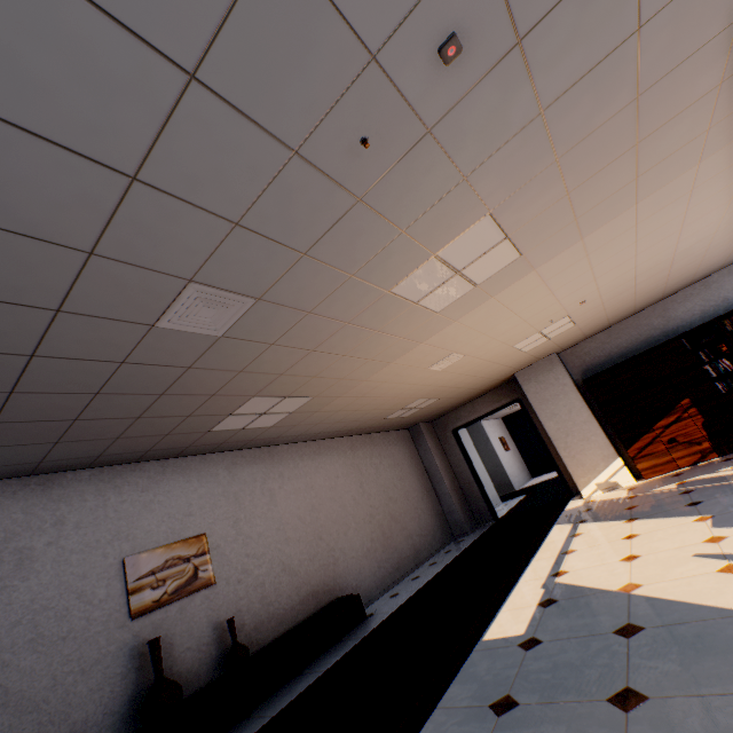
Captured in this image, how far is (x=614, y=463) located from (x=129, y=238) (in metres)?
8.79

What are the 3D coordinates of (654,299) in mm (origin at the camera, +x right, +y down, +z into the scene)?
(5670, -1319, 7215)

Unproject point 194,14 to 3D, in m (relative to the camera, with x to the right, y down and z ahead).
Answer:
(-0.55, -1.13, 1.18)

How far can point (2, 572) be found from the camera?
11.1ft

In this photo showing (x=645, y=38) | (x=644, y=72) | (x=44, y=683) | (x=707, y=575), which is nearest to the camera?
(x=645, y=38)

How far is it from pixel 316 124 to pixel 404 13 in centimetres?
51

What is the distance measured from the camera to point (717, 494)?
4676mm

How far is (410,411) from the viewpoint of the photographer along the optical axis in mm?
8250

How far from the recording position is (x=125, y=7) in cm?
111

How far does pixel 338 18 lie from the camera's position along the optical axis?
133 cm

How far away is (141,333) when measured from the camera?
248 centimetres

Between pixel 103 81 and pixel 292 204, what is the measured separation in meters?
0.89

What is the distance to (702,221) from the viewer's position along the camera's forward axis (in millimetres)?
4438

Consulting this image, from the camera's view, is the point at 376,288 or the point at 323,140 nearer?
the point at 323,140

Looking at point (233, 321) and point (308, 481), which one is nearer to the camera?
point (233, 321)

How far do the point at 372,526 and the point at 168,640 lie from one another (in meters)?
4.00

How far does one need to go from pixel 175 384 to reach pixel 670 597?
4375 millimetres

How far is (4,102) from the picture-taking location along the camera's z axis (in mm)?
1199

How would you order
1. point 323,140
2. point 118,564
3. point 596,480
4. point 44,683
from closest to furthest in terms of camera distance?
1. point 323,140
2. point 44,683
3. point 118,564
4. point 596,480

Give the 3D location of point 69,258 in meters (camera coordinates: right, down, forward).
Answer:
(-1.45, -0.53, 1.78)

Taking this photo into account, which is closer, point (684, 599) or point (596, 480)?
point (684, 599)

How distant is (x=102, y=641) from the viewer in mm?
3633

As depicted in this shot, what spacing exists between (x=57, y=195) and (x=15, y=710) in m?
4.22
